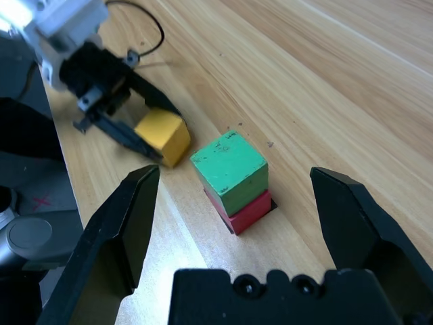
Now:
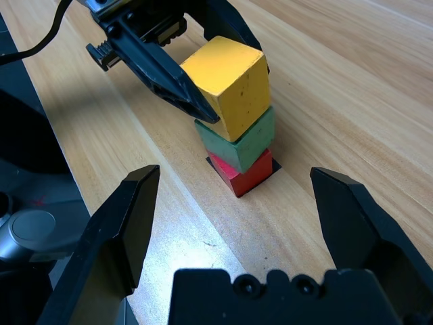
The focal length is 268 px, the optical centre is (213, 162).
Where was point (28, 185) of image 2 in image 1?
[32, 183]
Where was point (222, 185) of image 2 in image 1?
[217, 219]
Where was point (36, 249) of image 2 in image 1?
[30, 257]
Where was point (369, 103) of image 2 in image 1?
[370, 150]
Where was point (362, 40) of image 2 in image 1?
[369, 84]
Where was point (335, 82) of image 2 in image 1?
[339, 124]
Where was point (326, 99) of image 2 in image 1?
[328, 141]
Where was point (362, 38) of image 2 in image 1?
[369, 83]
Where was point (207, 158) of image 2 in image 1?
[205, 189]
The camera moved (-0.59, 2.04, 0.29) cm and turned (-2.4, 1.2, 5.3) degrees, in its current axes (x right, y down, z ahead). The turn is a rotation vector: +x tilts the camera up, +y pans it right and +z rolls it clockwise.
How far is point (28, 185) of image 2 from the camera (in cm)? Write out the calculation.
Same point in image 1: (32, 183)
Lens distortion: small
Corrected for the turn = (32, 183) rotated by (2.4, -1.2, -5.3) degrees = (27, 189)
Parallax in y = 189 − 185 = 4 px, too small to triangulate
Depth by eye ≈ 113.7 cm
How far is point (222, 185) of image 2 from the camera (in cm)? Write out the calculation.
Same point in image 1: (217, 219)
Lens distortion: small
Corrected for the turn = (217, 219) rotated by (2.4, -1.2, -5.3) degrees = (216, 207)
Parallax in y = 207 − 185 = 22 px
Pixels from centre = 207 − 162 = 45 px
Depth = (focal length × move down − pixels from centre × move ahead) / parallax = (268 × 2.04 − 45 × 0.29) / 22 = (546.72 − 13.05) / 22 = 533.67 / 22 = 24.3 cm
